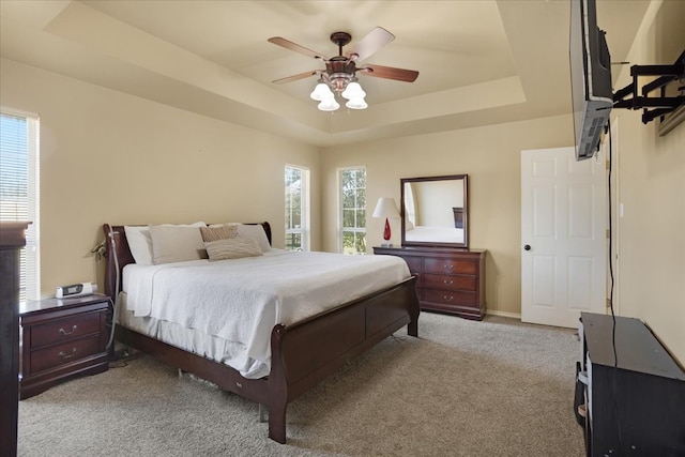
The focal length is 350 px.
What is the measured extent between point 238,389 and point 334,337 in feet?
2.30

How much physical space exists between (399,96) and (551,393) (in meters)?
3.50

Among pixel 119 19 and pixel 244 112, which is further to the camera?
pixel 244 112

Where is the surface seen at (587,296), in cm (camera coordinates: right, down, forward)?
(275, 77, 389)

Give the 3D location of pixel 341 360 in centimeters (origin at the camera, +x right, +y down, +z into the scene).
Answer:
(0, 96, 252)

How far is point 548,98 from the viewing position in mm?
3582

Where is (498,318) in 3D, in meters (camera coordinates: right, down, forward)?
(1.99, 1.15, 4.41)

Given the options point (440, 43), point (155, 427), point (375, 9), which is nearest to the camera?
point (155, 427)

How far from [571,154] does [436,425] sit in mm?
3383

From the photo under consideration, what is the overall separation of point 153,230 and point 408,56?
2914 millimetres

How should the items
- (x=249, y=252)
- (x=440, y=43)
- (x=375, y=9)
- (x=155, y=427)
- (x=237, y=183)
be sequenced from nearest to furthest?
(x=155, y=427) → (x=375, y=9) → (x=440, y=43) → (x=249, y=252) → (x=237, y=183)

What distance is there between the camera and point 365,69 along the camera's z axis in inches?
106

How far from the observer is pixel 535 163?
13.5 feet

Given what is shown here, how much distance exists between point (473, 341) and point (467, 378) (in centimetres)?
87

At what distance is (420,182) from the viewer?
5.02m

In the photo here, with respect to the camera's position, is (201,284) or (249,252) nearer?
(201,284)

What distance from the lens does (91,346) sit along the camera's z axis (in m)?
2.78

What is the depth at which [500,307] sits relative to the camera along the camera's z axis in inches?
179

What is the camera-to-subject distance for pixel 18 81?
9.05 feet

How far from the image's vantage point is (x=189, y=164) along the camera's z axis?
398cm

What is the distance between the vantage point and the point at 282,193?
5.23 m

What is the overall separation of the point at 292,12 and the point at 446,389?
3045mm

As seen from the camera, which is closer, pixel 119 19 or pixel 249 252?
pixel 119 19
